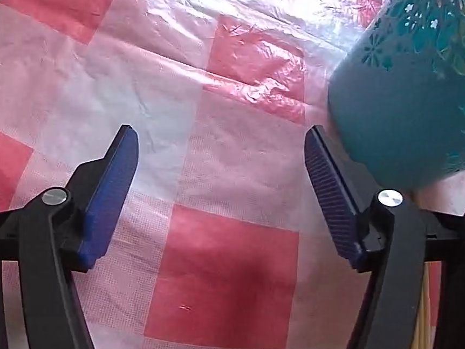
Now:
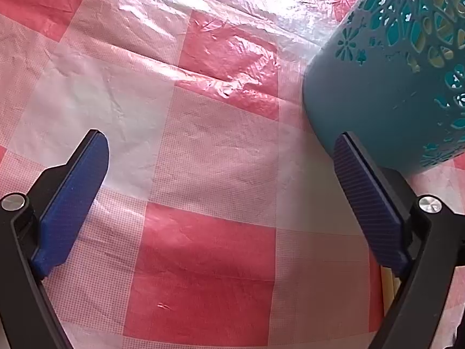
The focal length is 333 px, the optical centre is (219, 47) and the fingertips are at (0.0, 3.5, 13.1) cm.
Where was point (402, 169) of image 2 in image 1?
[424, 175]
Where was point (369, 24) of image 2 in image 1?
[396, 30]
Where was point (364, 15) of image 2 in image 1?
[391, 22]
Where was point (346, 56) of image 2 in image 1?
[372, 63]
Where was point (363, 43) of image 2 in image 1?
[389, 49]
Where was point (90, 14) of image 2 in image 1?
[119, 18]
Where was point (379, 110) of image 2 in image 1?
[404, 116]
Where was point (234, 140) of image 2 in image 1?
[260, 144]
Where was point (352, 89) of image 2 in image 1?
[378, 95]
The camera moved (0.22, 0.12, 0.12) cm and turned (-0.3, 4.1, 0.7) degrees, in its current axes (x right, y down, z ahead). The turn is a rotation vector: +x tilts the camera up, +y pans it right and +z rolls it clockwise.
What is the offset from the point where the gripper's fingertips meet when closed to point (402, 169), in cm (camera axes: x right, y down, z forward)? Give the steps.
In image 1: (424, 175)
Lens distortion: too large to triangulate
Depth by eye ≈ 14.6 cm
Right of the camera ≈ 9.6 cm
Down from the camera ≈ 6.4 cm
Offset = (right, down, depth) - fingertips = (9.6, 6.4, 14.6) - (0.0, 3.5, 13.1) = (9.6, 2.9, 1.5) cm
Is that point where the fingertips would close? no
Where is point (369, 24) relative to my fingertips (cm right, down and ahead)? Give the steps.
In image 1: (396, 30)
Lens distortion: too large to triangulate
Depth by eye ≈ 14.3 cm
Right of the camera ≈ 7.0 cm
Down from the camera ≈ -1.1 cm
Offset = (right, down, depth) - fingertips = (7.0, -1.1, 14.3) - (0.0, 3.5, 13.1) = (7.0, -4.6, 1.2) cm
Is that point where the fingertips would close? no
